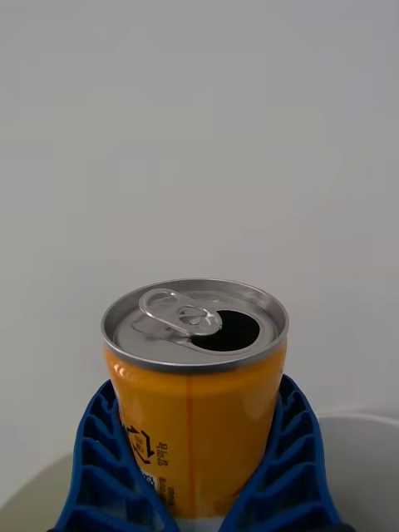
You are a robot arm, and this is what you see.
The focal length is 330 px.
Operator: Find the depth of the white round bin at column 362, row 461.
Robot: 28.7 centimetres
